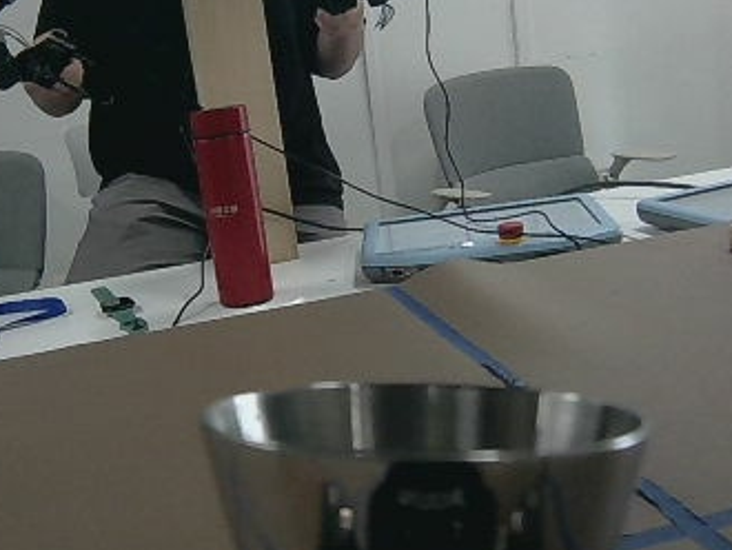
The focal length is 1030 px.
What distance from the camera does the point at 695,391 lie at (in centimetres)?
50.9

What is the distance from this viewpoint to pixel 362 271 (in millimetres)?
1190

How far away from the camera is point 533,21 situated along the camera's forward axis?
2768 millimetres

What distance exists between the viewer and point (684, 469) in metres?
0.43

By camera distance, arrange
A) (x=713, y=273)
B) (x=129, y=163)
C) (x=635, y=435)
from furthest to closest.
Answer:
(x=129, y=163) → (x=713, y=273) → (x=635, y=435)

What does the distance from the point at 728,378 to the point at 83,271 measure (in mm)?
1179

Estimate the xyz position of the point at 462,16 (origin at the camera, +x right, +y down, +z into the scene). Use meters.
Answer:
(0.254, -0.683, 2.711)

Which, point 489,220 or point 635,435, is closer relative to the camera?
point 635,435

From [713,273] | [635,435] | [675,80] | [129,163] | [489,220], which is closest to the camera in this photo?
[635,435]

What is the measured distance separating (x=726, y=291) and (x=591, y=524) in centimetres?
48.9

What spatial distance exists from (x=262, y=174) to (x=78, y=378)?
715 mm

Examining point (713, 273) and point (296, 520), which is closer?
point (296, 520)

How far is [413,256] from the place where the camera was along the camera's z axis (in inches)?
46.48

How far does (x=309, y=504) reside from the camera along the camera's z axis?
19.7cm

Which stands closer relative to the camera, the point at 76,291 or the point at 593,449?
the point at 593,449

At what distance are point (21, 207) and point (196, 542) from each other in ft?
6.01

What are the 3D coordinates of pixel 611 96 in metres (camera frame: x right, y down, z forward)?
(0.681, -0.498, 2.883)

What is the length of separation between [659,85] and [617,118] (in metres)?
0.16

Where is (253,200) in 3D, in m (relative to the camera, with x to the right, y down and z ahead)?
(-0.125, -0.083, 1.143)

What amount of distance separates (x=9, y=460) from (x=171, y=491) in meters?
0.11

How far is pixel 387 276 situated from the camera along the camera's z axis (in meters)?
1.18

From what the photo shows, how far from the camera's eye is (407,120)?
273.1 centimetres

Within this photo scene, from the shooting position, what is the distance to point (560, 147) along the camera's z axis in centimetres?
264.9
